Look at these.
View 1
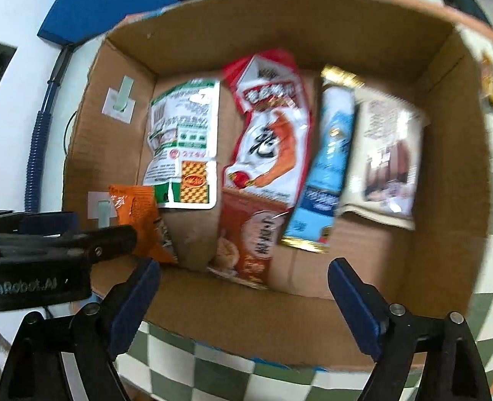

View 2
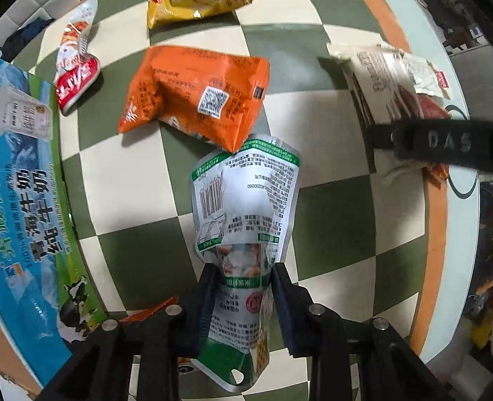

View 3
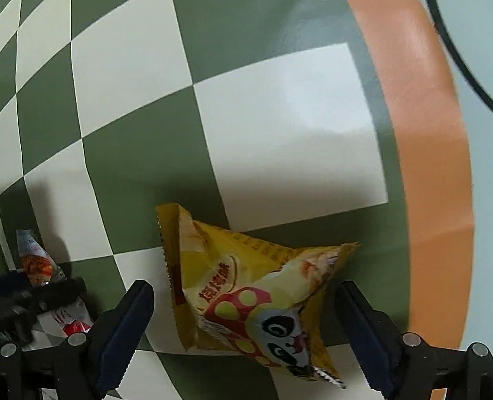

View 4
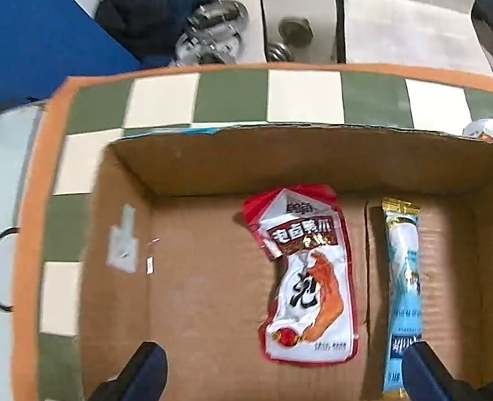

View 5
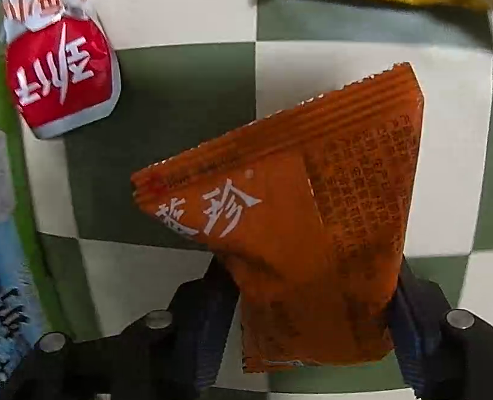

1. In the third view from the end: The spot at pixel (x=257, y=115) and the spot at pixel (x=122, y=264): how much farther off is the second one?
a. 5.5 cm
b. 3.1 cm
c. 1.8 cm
b.
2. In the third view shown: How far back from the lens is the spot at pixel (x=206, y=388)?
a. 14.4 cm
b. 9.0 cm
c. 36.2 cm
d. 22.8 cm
a.
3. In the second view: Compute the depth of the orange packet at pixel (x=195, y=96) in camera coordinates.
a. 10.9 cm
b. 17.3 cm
a.
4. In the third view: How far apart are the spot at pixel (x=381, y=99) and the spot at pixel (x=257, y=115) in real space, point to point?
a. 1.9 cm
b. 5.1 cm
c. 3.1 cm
b.
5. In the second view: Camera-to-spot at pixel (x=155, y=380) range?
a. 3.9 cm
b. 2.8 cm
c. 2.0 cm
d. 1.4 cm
a.
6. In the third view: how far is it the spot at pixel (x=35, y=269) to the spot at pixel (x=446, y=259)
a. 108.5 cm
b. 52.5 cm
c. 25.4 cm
c.
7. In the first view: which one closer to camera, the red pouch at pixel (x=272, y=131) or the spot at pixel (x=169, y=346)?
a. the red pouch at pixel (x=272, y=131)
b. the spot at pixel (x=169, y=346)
a.
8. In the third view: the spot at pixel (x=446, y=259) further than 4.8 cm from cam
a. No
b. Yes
b.
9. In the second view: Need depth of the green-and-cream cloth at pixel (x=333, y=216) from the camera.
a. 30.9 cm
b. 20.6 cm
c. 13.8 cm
c.
